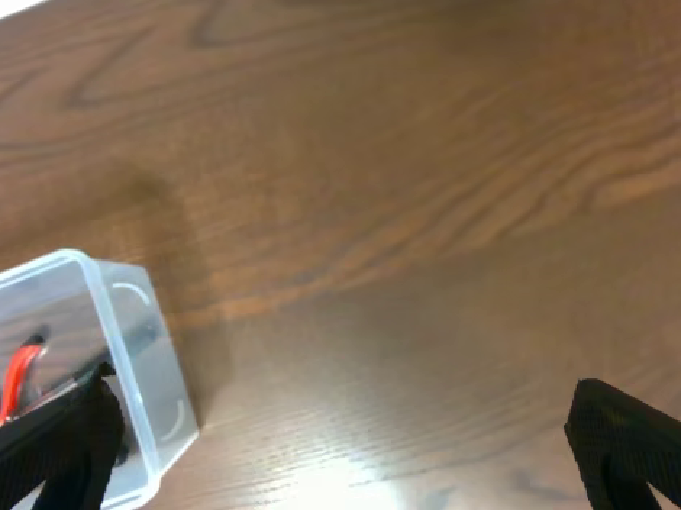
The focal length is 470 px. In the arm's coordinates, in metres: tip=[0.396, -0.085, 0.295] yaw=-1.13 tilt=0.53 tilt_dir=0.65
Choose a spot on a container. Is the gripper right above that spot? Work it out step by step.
Container: pixel (73, 297)
Where the gripper would land: (385, 322)
Error right in the picture ~ -0.285 m
Error up in the picture ~ 0.019 m
Picture right, in the arm's axes = (cos(yaw), sin(yaw)) = (cos(-1.13), sin(-1.13)) = (0.427, -0.904)
Picture up, in the arm's axes = (-sin(yaw), cos(yaw)) = (0.904, 0.427)
Move = error right * picture right + error up * picture up = -0.285 * (0.427, -0.904) + 0.019 * (0.904, 0.427) = (-0.105, 0.266) m
Goal = tip + move = (0.396, -0.085) + (-0.105, 0.266) = (0.291, 0.181) m
Length of the move = sqrt((-0.105)**2 + 0.266**2) = 0.286 m
Lined up (within 0.02 m)? 0.286 >= 0.02, so no
